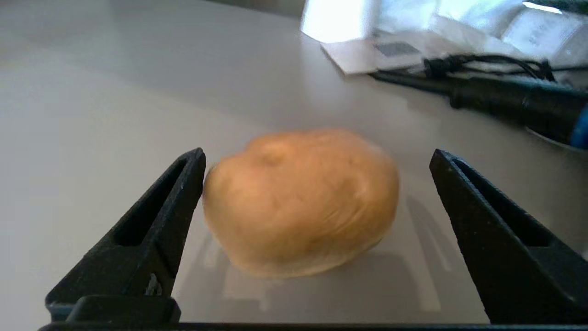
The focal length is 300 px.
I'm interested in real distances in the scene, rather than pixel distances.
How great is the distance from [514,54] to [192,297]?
0.36 metres

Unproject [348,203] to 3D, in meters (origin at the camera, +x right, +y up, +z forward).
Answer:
(0.019, -0.013, 0.100)

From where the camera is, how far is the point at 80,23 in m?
0.38

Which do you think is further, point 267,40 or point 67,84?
point 267,40

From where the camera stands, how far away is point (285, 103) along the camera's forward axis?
24.7 cm

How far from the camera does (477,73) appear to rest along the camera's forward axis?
274 millimetres

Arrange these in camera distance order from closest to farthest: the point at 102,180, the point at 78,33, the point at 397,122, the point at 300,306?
the point at 300,306
the point at 102,180
the point at 397,122
the point at 78,33

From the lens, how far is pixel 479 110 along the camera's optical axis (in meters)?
0.25

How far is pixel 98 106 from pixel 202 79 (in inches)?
3.39

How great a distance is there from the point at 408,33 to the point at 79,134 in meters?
0.38

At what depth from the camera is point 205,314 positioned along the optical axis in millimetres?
113

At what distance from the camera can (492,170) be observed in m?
0.19

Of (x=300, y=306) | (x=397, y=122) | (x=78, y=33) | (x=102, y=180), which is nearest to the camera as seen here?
(x=300, y=306)

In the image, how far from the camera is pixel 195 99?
24.2 cm

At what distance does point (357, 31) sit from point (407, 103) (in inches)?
6.57

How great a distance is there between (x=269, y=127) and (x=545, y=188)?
0.18m

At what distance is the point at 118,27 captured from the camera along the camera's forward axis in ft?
1.25

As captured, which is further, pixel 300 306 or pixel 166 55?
pixel 166 55

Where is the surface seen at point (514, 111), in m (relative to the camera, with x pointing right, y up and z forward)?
(0.173, 0.042, 0.231)

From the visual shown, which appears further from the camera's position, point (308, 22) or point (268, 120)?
point (308, 22)

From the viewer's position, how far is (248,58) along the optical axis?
0.32 meters

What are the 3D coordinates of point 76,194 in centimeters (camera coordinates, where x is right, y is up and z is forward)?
(-11.3, -1.5, 15.5)

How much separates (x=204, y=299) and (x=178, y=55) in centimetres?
27.3
